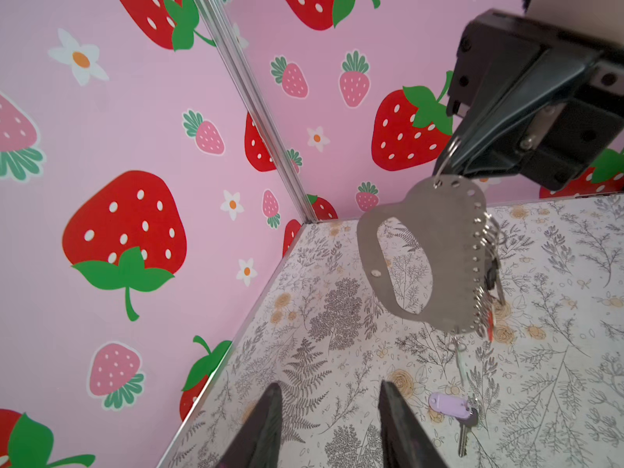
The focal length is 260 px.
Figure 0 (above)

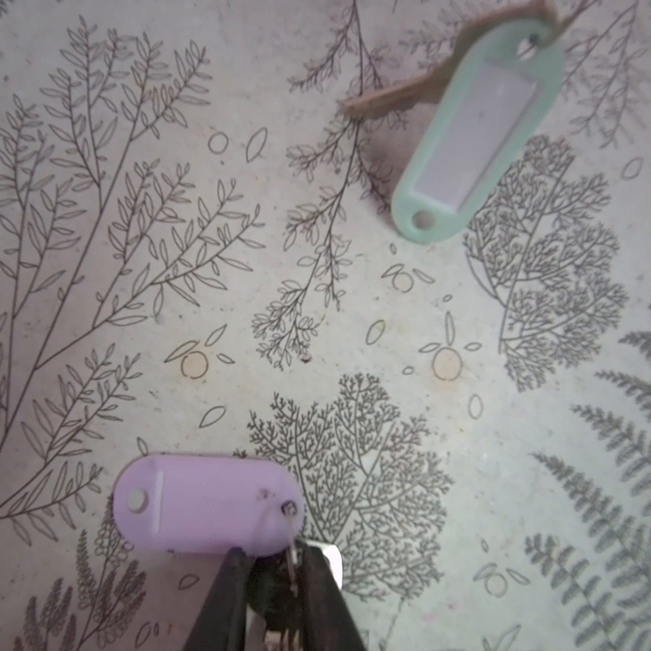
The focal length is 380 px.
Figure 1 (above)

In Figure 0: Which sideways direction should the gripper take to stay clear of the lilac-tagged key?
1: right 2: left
2: left
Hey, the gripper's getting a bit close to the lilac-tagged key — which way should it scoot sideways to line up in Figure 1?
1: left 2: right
1: left
